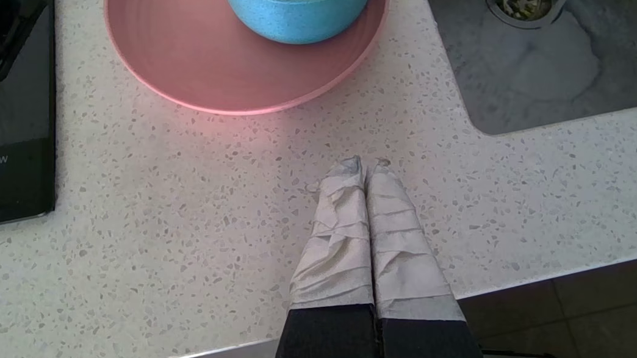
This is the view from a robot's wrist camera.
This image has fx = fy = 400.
**How much distance separates the camera from the plate at x=193, y=58?**
approx. 29.3 centimeters

**Between point x=352, y=34 and the plate at x=193, y=58, how far is it?**
approx. 11.9 centimeters

**Would you say point x=309, y=17 lies more than 20 centimeters from where the camera is?**
yes

**does the camera sit more than 10 centimeters from point x=352, y=34**
yes

**closest to cam between point x=26, y=241 and point x=206, y=21?**
point x=26, y=241

**Estimate depth: point x=268, y=42.**
approx. 30.8 centimeters

